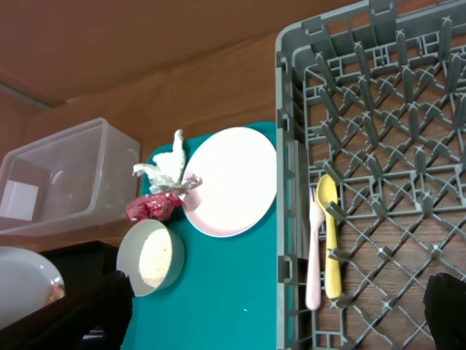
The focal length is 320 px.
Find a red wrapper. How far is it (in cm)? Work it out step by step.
Pixel: (154, 205)
Opposite edges: (152, 195), (156, 219)
Apparent span = √((156 − 152)² + (219 − 195)²) = 24 px
Physical span ≈ 4.0 cm
Distance = focal length × physical span ÷ apparent span = 320 × 4.0 ÷ 24 = 53.3 cm
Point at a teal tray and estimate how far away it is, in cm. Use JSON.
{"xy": [213, 312], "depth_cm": 47.4}
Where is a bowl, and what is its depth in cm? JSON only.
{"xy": [130, 249], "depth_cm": 54.3}
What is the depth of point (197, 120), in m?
0.622
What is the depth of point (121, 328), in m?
0.090
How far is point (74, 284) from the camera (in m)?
0.612
